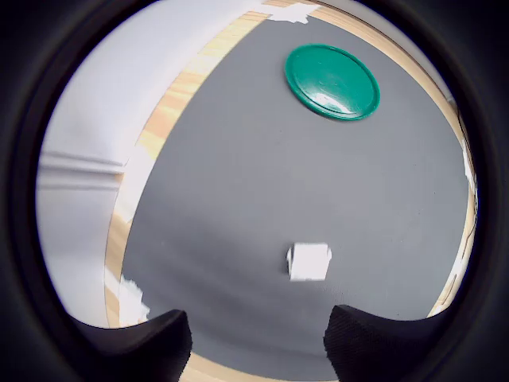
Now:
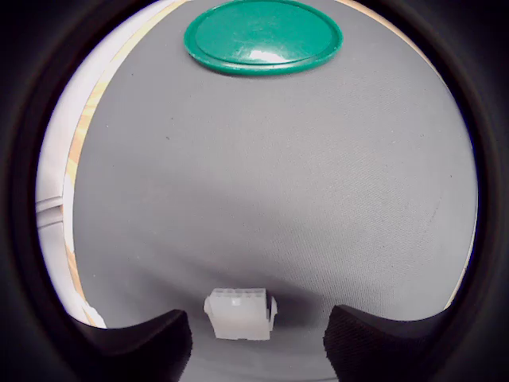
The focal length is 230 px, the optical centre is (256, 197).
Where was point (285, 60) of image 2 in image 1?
[344, 111]
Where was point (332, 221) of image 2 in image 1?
[359, 207]
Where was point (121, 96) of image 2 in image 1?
[222, 95]
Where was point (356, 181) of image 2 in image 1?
[373, 188]
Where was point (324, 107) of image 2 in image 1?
[362, 145]
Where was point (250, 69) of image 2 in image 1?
[323, 111]
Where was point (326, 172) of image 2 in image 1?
[359, 180]
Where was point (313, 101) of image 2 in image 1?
[357, 140]
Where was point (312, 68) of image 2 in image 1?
[358, 118]
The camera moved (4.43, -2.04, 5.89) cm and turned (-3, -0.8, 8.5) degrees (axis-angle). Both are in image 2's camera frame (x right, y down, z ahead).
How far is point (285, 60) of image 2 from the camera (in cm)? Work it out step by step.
Match in image 1: (344, 111)
Lens distortion: too large to triangulate
Estimated depth: about 7.8 cm
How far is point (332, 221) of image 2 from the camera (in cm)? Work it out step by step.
Match in image 1: (359, 207)
Lens distortion: too large to triangulate
Estimated depth: about 8.3 cm
